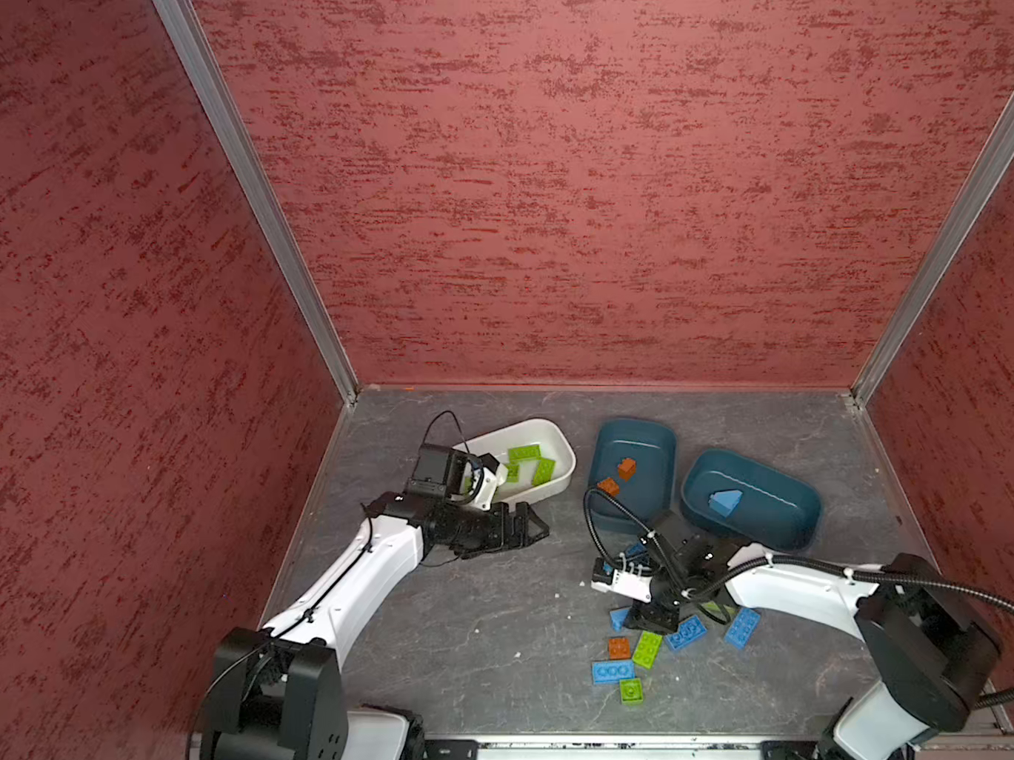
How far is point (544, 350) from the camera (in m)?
1.199
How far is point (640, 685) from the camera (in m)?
0.809
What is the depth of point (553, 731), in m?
0.787
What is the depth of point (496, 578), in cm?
94.6
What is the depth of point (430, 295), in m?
1.088
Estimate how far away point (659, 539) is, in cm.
71.9
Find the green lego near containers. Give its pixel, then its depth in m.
(521, 453), 1.124 m
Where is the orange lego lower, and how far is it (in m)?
(619, 649), 0.850 m
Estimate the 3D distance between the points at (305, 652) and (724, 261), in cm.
92.9
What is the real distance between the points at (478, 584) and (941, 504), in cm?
88.1
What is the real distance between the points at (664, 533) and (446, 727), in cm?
43.5
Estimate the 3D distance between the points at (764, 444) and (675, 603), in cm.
51.4
